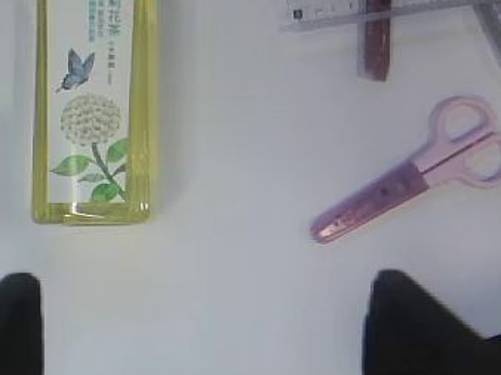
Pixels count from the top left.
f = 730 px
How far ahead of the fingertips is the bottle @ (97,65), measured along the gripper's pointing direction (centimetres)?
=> 23.9
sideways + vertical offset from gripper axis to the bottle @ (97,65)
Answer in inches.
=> 1.9 left and 1.0 down
